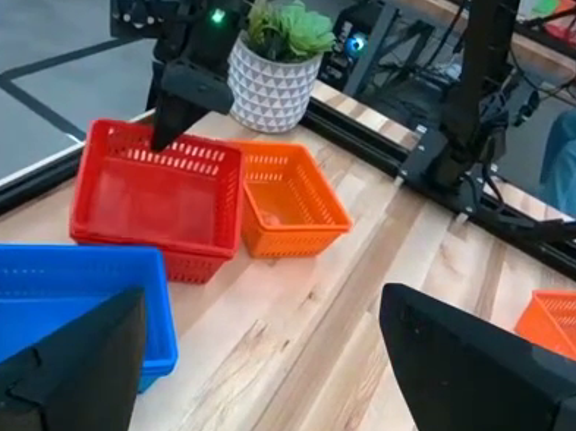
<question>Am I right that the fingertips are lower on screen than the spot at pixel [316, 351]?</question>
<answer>No.</answer>
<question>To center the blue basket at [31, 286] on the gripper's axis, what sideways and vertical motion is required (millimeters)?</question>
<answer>Move the gripper 176mm left and 136mm down.</answer>
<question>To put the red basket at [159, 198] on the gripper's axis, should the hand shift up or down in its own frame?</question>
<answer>You'd move down.</answer>
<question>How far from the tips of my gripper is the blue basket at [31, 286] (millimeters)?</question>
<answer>Roughly 352mm.</answer>
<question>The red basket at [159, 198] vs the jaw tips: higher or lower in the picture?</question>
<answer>In the picture, the red basket at [159, 198] appears higher than the jaw tips.</answer>
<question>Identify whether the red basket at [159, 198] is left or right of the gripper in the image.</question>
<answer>For the red basket at [159, 198], it's left.</answer>
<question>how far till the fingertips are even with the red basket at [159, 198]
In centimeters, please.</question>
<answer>I'd say 40.9cm.</answer>
